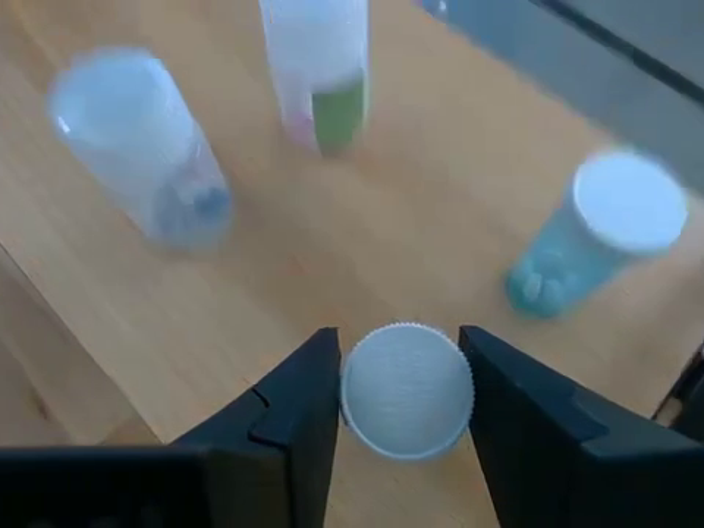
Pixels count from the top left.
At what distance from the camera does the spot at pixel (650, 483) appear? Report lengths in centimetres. The camera is 4.6 cm from the spot at pixel (650, 483).
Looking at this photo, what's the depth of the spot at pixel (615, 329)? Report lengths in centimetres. Maybe 15.6 cm.
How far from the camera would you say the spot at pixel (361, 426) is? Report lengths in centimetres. Approximately 8.5 cm.
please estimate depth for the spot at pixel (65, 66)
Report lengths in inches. 7.7 in from the camera.
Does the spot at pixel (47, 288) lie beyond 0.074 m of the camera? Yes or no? Yes.
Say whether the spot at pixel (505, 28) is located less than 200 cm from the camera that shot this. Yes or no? Yes.
